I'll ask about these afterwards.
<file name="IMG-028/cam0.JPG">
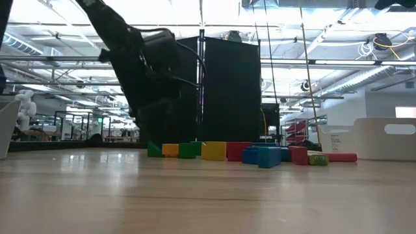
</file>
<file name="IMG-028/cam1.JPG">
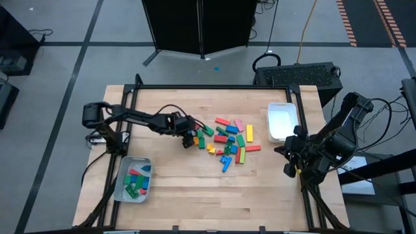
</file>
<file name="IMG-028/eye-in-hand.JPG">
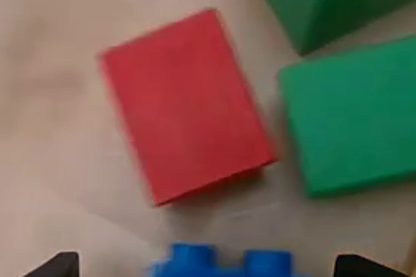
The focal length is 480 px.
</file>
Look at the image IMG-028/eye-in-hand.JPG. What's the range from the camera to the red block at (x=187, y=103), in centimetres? about 10.8 cm
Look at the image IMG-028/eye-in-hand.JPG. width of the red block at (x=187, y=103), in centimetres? about 2.9 cm
